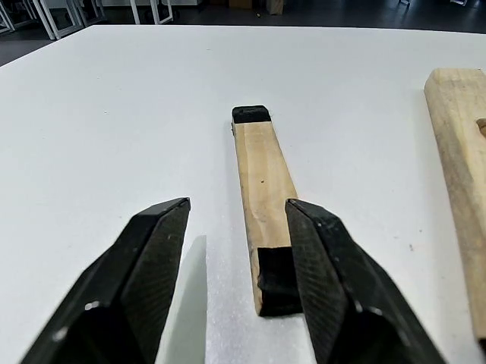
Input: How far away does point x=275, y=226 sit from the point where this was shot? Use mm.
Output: Depth: 107mm.
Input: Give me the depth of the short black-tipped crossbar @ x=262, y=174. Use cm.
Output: 12.6cm or so.
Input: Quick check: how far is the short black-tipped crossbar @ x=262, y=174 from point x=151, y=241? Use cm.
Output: I'd say 7.4cm.
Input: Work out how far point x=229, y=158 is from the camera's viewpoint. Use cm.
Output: About 15.1cm from the camera.
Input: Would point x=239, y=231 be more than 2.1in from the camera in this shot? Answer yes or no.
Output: yes
